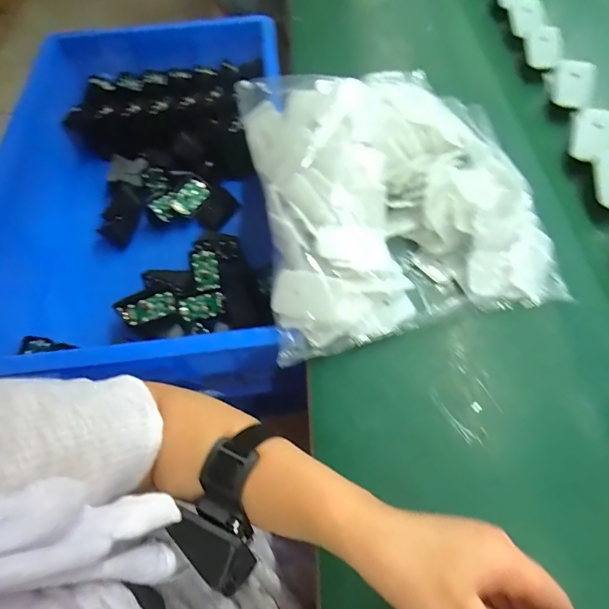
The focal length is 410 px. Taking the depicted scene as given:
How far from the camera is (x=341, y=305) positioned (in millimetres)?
385

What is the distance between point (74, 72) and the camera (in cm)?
65.2

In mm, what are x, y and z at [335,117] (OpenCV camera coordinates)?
(33, -201, 436)

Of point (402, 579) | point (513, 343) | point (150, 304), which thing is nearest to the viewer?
point (402, 579)

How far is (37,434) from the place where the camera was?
8.21 inches

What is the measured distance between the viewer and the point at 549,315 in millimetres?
381

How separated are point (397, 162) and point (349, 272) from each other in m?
0.144

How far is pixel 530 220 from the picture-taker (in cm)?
40.4

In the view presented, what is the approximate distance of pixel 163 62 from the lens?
712mm

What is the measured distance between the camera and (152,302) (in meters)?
0.512

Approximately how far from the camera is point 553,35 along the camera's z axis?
54.6cm

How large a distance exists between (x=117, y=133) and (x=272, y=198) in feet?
1.355

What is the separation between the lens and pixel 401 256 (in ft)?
1.442

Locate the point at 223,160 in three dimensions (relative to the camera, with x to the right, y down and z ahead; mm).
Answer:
(-135, -240, 675)

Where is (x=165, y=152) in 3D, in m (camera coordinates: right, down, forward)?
(-0.221, -0.240, 0.644)

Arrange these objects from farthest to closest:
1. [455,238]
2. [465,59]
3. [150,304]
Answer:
[465,59] → [150,304] → [455,238]

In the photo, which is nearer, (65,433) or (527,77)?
(65,433)

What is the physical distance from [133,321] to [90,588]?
338mm

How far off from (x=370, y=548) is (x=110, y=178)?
66.9 cm

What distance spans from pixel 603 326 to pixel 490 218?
14.6 centimetres

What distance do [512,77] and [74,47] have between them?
0.662m

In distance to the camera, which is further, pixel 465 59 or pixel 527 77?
pixel 465 59

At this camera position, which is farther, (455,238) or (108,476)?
(455,238)
